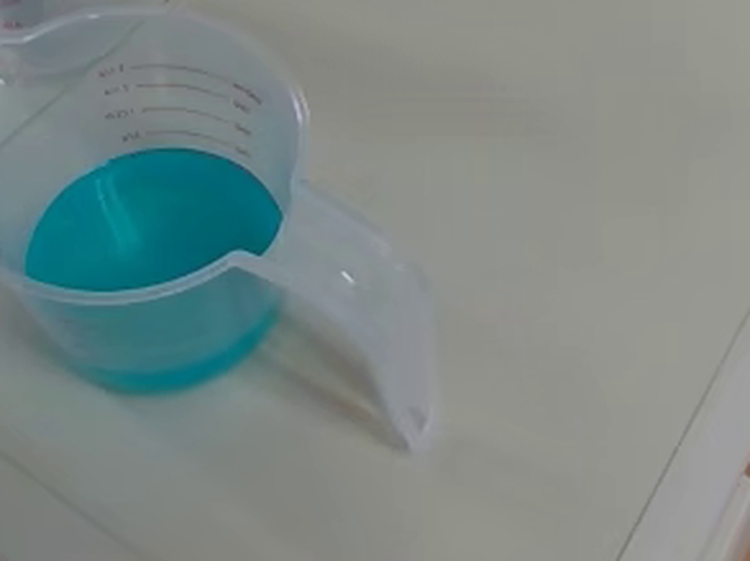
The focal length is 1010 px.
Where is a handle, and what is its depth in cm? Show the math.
Location: (328, 257)
Edges: (340, 333), (417, 269)
Size in pixels = sqrt((417 - 340)^2 + (333 - 269)^2) = 100 px
Actual size ≈ 2.8 cm
Distance = focal length * actual size / size in pixels = 1010 * 2.8 / 100 = 28.3 cm
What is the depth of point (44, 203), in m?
0.312
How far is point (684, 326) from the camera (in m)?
0.347
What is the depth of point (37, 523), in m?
0.291
